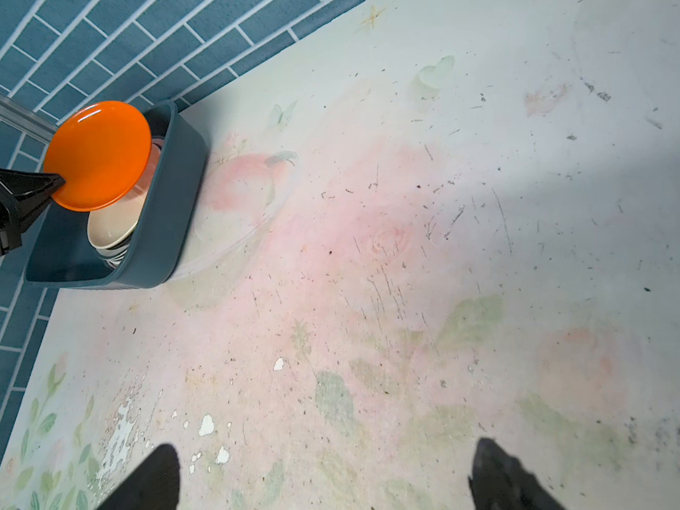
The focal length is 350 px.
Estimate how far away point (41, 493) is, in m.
0.476
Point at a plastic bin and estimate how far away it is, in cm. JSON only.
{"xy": [64, 261], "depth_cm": 61.4}
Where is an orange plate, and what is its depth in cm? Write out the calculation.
Pixel: (99, 148)
Edges: (65, 182), (144, 118)
Size in pixels = √((144 − 65)² + (182 − 118)²) = 102 px
True size ≈ 12.4 cm
Depth = focal length × true size ÷ size in pixels = 350 × 12.4 ÷ 102 = 42.5 cm
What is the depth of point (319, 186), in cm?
36.9
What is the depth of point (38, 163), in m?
0.724
